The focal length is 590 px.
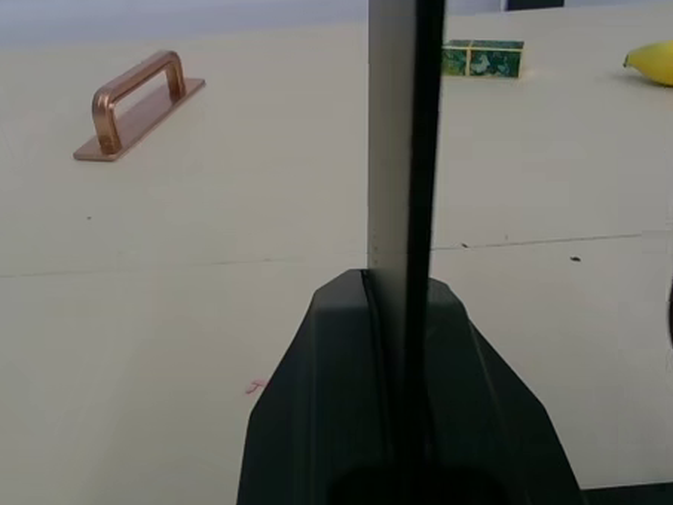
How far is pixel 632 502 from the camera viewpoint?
14.2 cm

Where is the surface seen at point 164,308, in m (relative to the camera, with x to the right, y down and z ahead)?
(-0.064, 0.021, 0.217)

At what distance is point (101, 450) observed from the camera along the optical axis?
16.5 cm

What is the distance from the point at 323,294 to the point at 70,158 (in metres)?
0.301

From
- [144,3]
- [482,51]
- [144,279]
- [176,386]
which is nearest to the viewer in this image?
[176,386]

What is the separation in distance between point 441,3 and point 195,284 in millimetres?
192

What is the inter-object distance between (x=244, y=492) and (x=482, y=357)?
0.107ft

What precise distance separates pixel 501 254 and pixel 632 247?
5.3cm

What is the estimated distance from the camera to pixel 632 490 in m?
0.145

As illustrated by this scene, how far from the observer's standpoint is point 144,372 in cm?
19.0

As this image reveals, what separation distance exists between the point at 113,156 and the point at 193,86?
11.7 centimetres

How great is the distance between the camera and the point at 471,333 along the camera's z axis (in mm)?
76

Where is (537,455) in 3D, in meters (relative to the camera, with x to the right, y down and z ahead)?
(0.022, 0.022, 0.064)

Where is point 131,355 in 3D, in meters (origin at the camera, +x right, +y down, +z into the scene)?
(-0.069, 0.035, 0.197)

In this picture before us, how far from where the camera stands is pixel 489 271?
0.738 feet

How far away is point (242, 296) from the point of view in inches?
8.68

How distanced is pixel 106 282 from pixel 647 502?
19.6 cm

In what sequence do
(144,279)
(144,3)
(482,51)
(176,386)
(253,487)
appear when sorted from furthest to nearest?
(144,3), (482,51), (144,279), (176,386), (253,487)

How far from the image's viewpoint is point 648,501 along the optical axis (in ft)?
0.466

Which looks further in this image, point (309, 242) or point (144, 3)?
point (144, 3)

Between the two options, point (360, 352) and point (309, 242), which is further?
point (309, 242)

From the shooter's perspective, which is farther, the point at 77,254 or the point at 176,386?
the point at 77,254

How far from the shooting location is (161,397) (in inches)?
7.12
